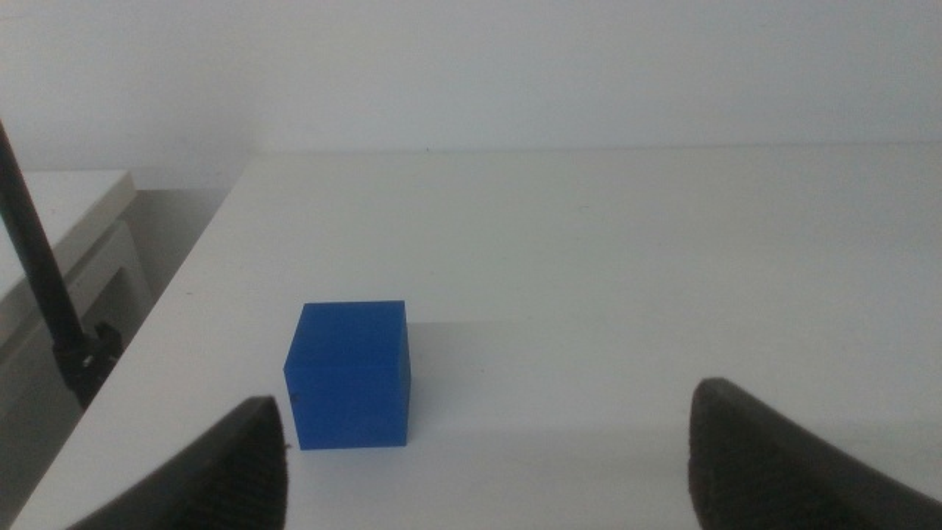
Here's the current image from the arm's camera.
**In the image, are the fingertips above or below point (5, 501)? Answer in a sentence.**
The fingertips appear above point (5, 501) in the image.

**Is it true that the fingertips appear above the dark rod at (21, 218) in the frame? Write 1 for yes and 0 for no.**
0.

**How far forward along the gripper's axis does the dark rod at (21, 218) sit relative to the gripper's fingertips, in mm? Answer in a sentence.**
Looking down the gripper's axis, the fingertips are behind the dark rod at (21, 218) by 311 mm.

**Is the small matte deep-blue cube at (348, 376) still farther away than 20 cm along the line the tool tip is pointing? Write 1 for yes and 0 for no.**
0

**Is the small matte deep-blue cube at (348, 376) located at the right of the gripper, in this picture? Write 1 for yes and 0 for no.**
0

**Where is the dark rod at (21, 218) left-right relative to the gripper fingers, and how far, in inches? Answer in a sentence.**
The lateral shift required before the jaws line up with the dark rod at (21, 218) is 11.4 in to the left.

